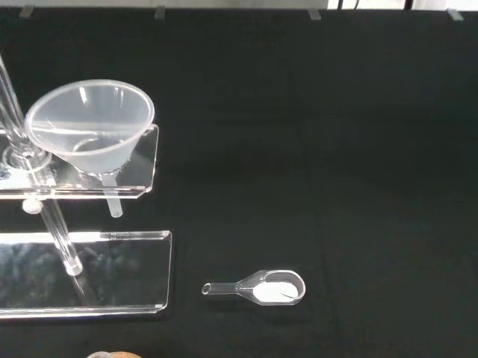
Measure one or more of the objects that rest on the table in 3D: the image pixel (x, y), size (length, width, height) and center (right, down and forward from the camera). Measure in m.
1. clear plastic scoop: [279, 287]; [0.105, 0.031, 0.020]; [0.016, 0.116, 0.470] m

